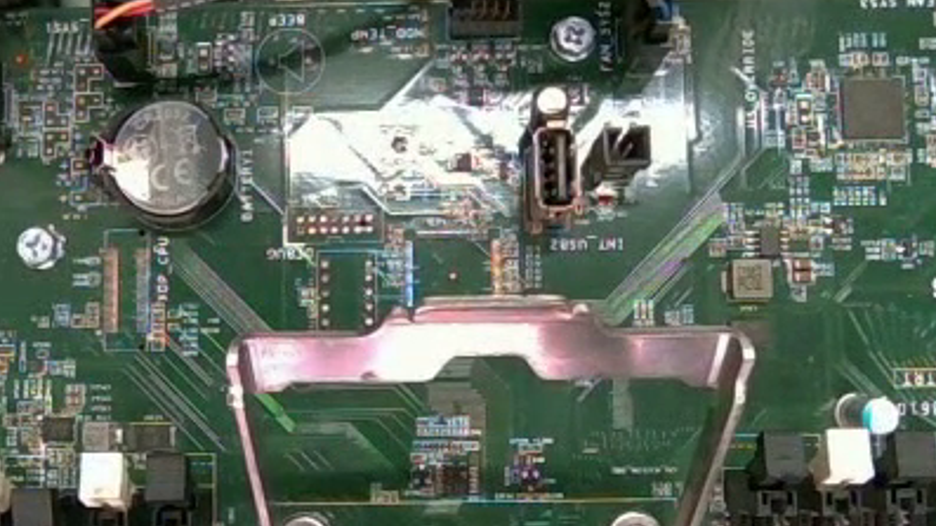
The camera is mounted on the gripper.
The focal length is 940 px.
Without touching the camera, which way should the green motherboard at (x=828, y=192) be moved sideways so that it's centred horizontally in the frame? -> left
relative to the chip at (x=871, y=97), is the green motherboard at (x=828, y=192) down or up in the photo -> down
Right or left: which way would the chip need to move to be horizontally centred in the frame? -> left
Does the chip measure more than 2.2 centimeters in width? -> nope
